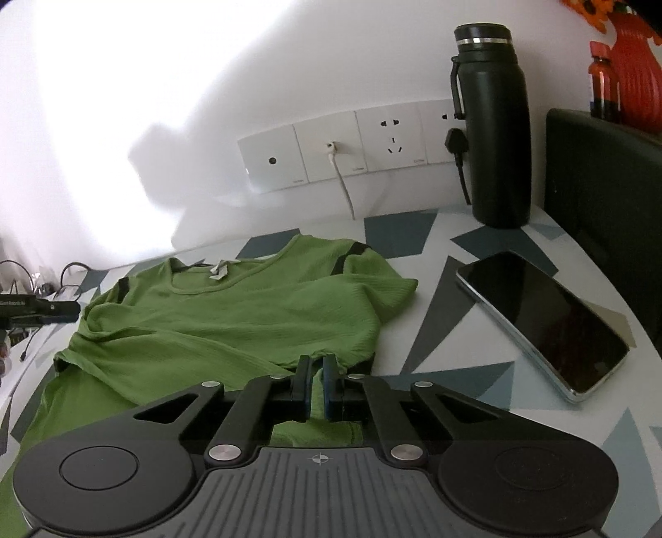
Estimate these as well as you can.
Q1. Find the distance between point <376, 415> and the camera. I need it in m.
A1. Approximately 0.072 metres.

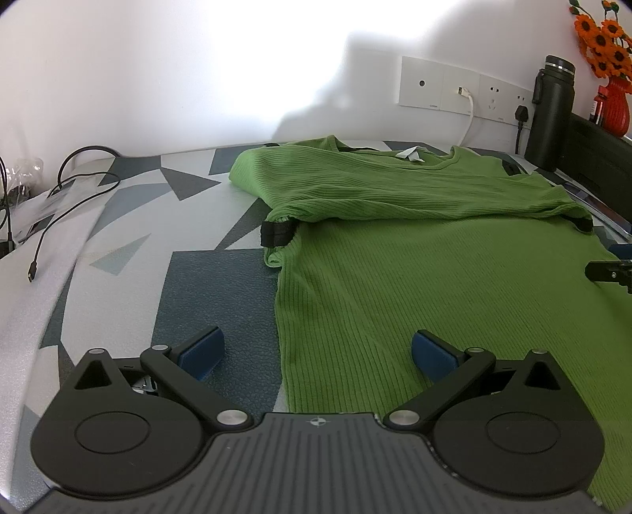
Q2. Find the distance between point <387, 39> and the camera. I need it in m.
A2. Approximately 0.358 metres.

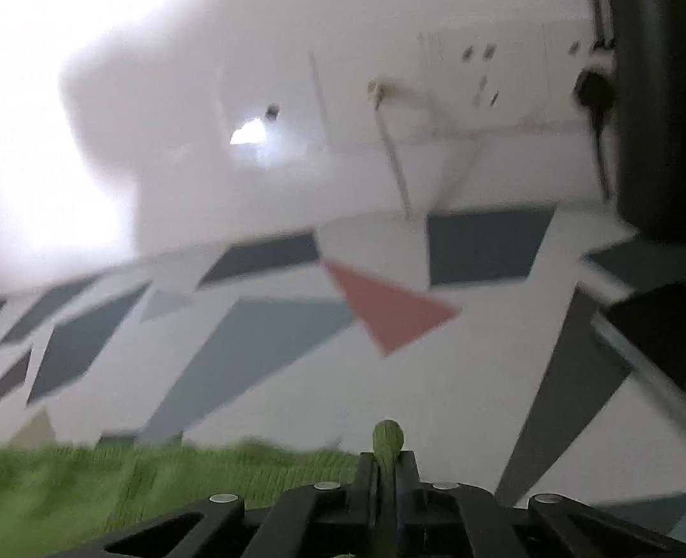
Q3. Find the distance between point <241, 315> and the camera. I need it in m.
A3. Approximately 0.314 metres.

